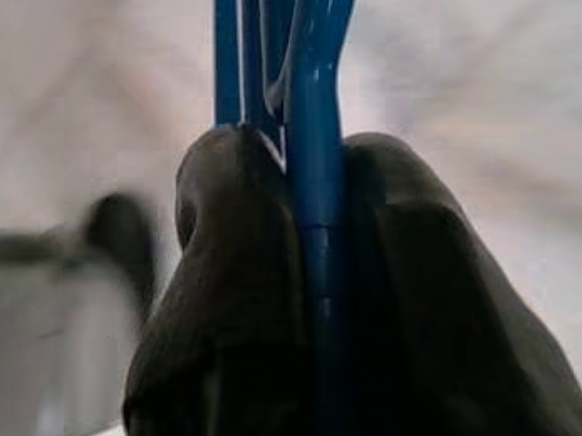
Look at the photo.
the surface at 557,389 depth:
6.5 centimeters
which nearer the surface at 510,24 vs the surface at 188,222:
The surface at 188,222
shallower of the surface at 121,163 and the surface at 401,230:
The surface at 401,230
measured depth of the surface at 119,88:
60.8 centimeters
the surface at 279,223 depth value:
7.2 centimeters
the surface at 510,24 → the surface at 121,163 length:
37.6 centimeters
